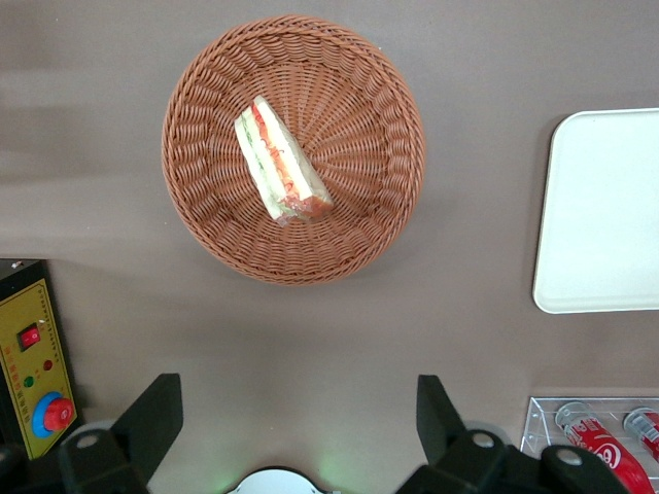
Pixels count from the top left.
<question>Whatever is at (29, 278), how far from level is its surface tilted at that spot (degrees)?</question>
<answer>89°</answer>
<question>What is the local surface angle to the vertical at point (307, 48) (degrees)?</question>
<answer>26°</answer>
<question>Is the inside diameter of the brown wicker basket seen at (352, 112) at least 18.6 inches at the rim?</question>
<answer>no</answer>
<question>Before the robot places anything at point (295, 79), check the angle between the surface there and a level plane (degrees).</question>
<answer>6°</answer>
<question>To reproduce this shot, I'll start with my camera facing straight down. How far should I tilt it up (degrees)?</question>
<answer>18°</answer>
